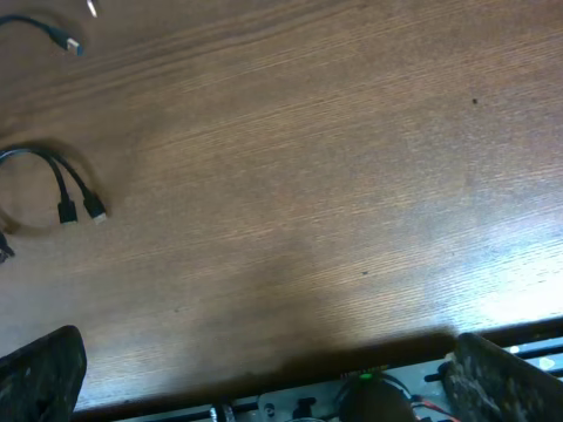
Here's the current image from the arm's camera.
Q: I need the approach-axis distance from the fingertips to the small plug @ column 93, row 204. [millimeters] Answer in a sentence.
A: In the pointing direction, the distance still to close between the jaws and the small plug @ column 93, row 204 is 288mm.
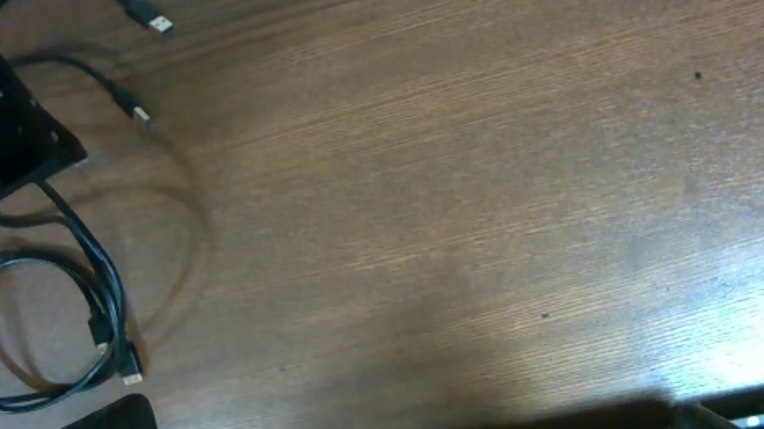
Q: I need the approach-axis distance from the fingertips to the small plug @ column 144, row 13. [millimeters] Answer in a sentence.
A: In the pointing direction, the distance still to close between the jaws and the small plug @ column 144, row 13 is 348mm.
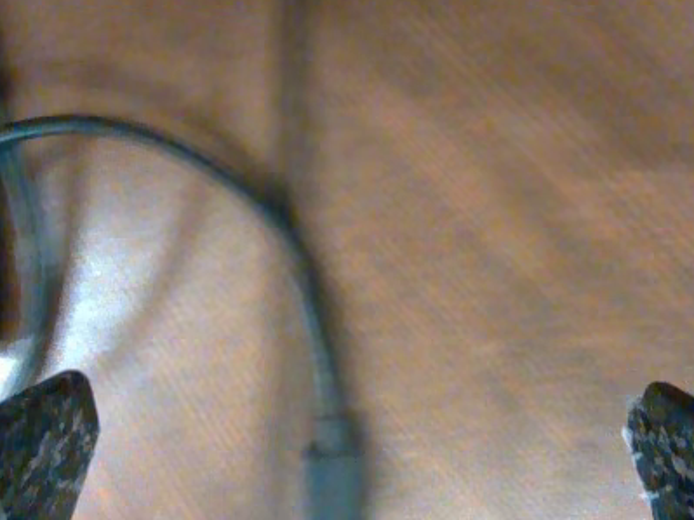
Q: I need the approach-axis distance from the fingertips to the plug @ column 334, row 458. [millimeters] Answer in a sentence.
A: In the pointing direction, the distance still to close between the jaws and the plug @ column 334, row 458 is 42mm.
